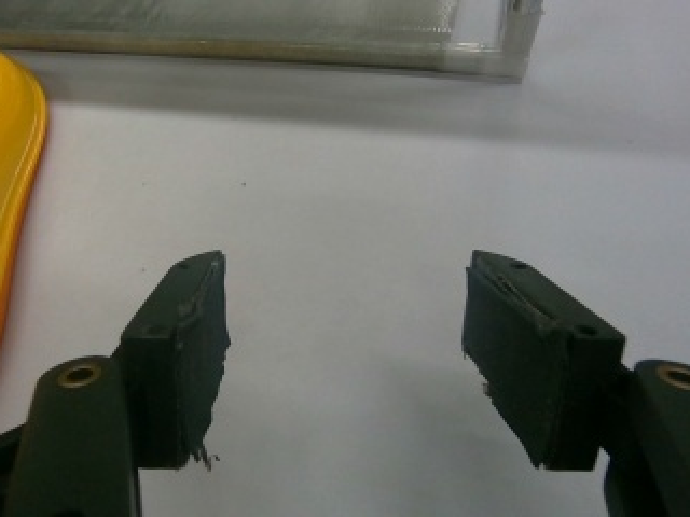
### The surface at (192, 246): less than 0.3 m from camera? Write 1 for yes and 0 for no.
1

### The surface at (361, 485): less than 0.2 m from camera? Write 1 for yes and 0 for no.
1

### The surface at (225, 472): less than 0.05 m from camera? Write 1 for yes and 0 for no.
0

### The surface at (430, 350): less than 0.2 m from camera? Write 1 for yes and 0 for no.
1

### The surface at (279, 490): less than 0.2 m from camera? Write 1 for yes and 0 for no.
1

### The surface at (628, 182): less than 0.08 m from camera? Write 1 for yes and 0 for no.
0

